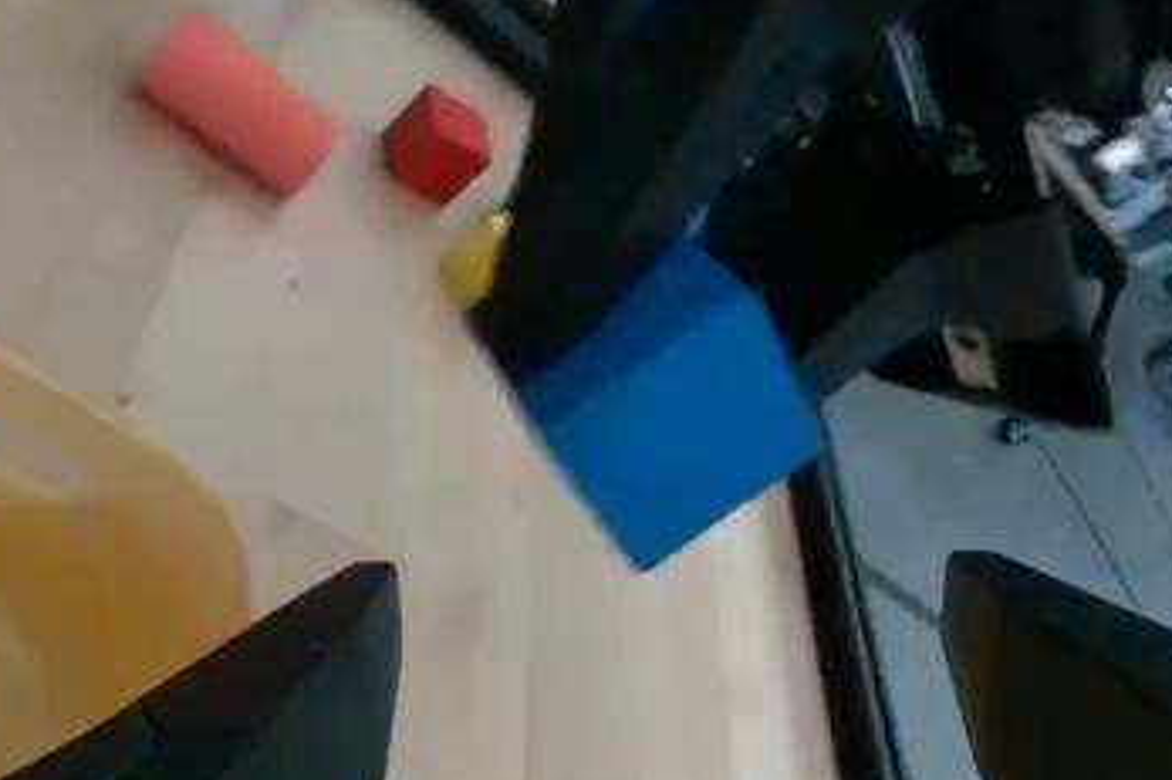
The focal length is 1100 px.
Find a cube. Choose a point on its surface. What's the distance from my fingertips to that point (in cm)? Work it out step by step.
Where the fingertips would meet: pixel (662, 595), depth ≈ 10.9 cm
Cube: pixel (667, 410), depth ≈ 12.8 cm
Ahead = object depth − fingertip depth = 12.8 − 10.9 = 1.9 cm
Right of the fingertips ≈ 0.2 cm
Down from the fingertips ≈ -1.8 cm
Straight-line distance = √(ahead² + right² + down²) = √(1.9² + 0.2² + (-1.8)²) = 2.6 cm
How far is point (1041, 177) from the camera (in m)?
0.179
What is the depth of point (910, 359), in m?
0.224
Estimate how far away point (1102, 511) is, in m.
4.108
